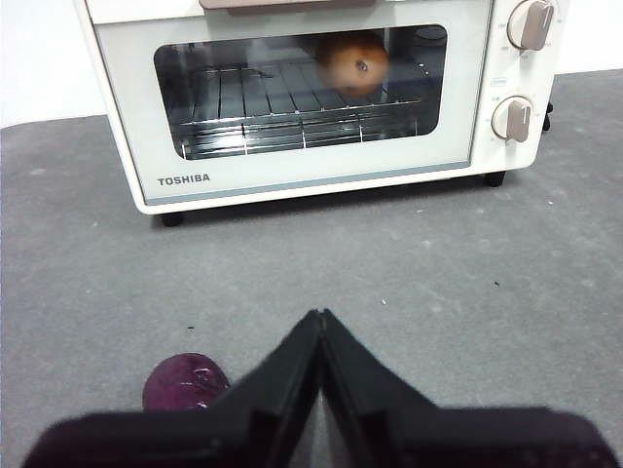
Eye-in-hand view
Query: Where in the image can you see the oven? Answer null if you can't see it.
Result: (321, 165)
